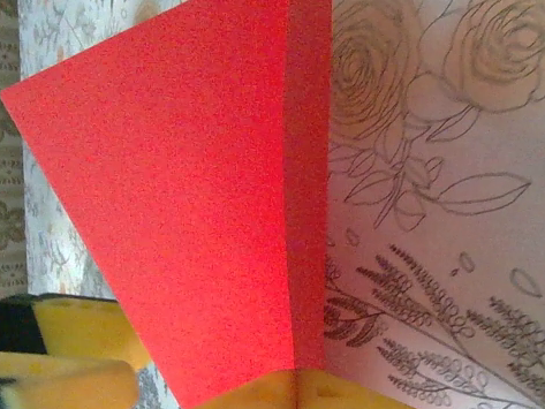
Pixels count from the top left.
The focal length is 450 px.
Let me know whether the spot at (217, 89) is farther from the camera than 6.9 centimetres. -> Yes
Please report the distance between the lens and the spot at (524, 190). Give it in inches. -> About 3.5 inches
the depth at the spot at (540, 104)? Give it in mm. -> About 85 millimetres
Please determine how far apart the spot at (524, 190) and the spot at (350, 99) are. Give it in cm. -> About 5.3 centimetres
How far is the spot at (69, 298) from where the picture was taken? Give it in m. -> About 0.223 metres
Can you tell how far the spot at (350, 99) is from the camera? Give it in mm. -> About 124 millimetres
